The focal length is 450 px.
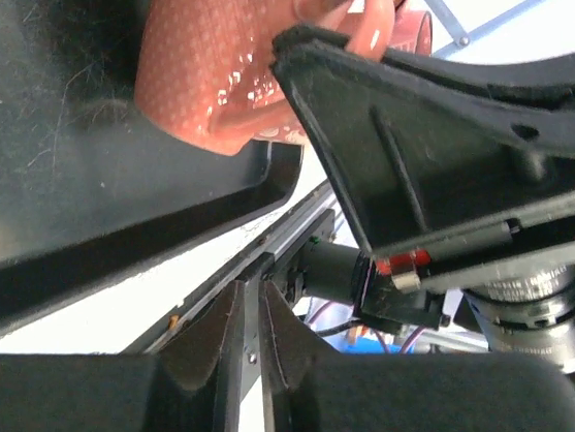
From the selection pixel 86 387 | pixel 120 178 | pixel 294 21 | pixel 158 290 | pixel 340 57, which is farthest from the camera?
pixel 158 290

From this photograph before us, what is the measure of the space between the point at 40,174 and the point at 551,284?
0.686 feet

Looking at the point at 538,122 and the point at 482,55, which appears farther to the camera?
the point at 482,55

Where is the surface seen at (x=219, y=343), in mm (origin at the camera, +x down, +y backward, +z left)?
(26, -88, 14)

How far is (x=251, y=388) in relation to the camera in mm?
426

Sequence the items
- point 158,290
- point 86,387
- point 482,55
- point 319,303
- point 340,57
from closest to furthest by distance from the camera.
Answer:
point 86,387 < point 340,57 < point 158,290 < point 482,55 < point 319,303

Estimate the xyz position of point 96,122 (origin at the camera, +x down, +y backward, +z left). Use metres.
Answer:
(-0.042, -0.197, 0.087)

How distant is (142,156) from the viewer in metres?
0.230

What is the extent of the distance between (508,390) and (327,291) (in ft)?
1.442

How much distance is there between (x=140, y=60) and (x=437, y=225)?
0.442 feet

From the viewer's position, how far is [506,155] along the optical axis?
14.9 cm

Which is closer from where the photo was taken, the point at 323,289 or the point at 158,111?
the point at 158,111

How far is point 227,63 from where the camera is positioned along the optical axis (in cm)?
16.7

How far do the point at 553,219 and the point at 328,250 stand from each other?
0.330 m

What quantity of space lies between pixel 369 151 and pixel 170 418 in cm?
12.5

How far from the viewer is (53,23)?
0.168m

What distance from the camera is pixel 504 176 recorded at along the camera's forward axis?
154mm

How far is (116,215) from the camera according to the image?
0.217 metres

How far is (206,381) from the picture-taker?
2.50 inches

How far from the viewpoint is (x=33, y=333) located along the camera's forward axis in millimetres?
182

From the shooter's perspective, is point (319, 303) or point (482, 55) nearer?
point (482, 55)

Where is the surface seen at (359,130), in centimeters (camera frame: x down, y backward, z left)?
(-2.8, -15.0, -2.4)

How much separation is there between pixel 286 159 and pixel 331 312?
270mm
